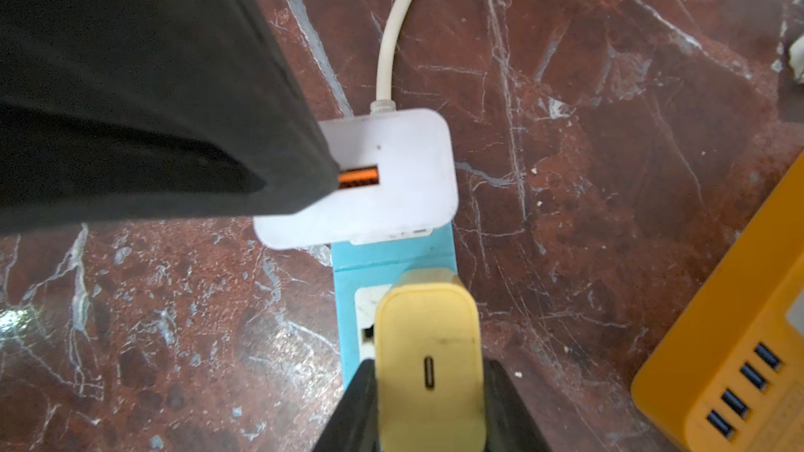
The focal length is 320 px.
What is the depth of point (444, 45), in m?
0.168
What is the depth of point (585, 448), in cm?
14.8
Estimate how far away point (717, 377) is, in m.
0.124
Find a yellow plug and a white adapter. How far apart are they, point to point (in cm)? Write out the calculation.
Yellow plug: pixel (427, 319), depth ≈ 8.4 cm
White adapter: pixel (395, 198), depth ≈ 7.7 cm
Gap in the image plane ≈ 3.1 cm
Depth gap = 8.4 - 7.7 = 0.7 cm
Total distance = √(gap in the image plane² + depth gap²) = √(3.1² + 0.7²) = 3.2 cm
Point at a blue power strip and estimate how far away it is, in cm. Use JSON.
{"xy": [367, 265], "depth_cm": 12.2}
